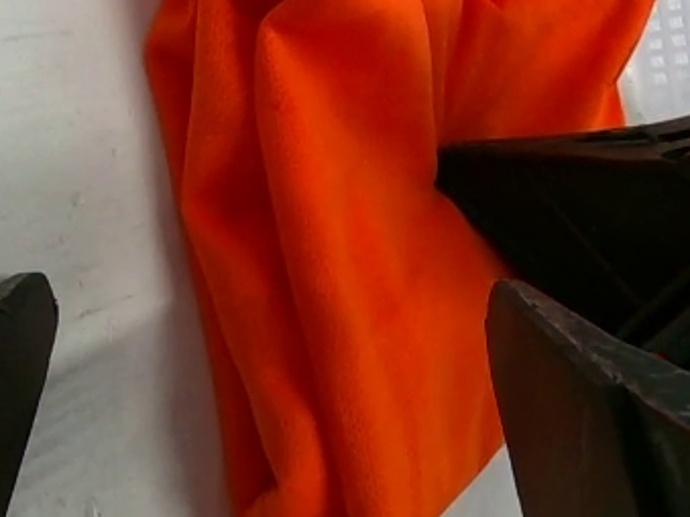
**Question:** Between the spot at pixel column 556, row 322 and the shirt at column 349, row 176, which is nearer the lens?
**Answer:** The spot at pixel column 556, row 322

